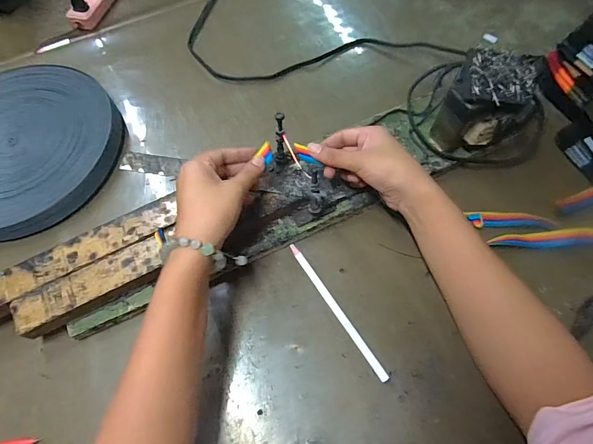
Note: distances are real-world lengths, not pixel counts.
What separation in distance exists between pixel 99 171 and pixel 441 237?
0.41 m

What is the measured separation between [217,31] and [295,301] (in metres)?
0.47

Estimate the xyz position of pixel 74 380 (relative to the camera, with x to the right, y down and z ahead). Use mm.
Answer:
(-226, 161, 368)

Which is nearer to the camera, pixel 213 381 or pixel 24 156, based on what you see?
pixel 213 381

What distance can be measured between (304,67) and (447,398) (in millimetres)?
478

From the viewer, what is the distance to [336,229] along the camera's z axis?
43.8 cm

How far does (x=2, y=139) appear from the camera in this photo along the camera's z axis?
0.46 meters

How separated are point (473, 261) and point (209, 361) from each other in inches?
10.71

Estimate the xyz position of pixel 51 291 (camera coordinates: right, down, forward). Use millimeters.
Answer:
(-242, 69, 357)

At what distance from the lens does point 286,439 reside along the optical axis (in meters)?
0.34

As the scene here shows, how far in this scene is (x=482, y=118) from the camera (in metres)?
0.40

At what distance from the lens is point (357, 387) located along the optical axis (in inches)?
13.99

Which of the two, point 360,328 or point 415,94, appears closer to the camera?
point 360,328

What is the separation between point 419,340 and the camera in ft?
1.24

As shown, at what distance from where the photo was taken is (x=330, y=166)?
0.39 m

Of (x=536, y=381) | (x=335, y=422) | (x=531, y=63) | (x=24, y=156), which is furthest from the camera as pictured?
(x=24, y=156)

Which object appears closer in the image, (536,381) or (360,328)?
(536,381)

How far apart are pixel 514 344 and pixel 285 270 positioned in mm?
225

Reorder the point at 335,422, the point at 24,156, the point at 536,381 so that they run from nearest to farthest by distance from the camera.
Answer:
the point at 536,381 < the point at 335,422 < the point at 24,156

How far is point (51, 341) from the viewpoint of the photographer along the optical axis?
38.1 centimetres

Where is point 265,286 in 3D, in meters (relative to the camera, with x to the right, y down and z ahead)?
(-0.034, 0.071, 0.400)

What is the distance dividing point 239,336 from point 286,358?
0.05 m

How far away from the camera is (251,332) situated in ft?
1.24
